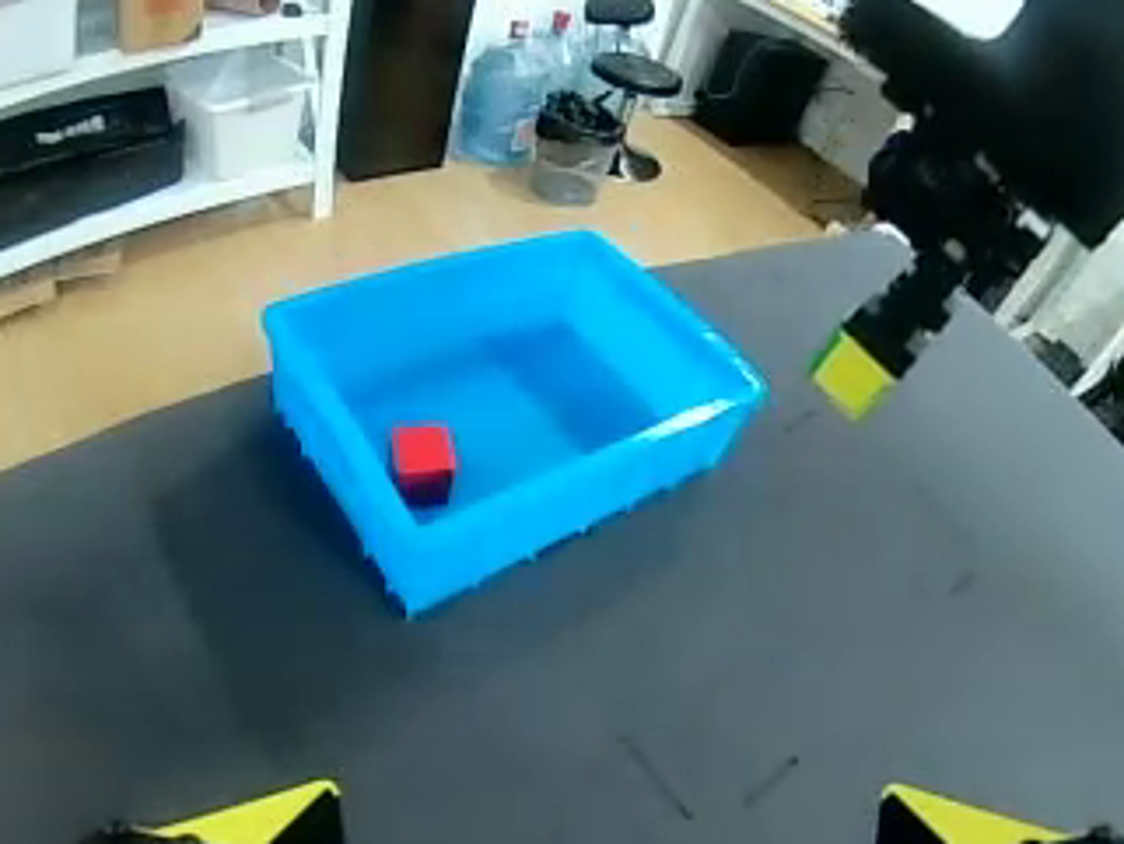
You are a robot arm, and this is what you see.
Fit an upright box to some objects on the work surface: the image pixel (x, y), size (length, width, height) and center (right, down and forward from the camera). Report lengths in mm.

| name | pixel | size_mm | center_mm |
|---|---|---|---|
| blue plastic bin | [576, 386] | [237, 181, 74] | [-28, -15, 401] |

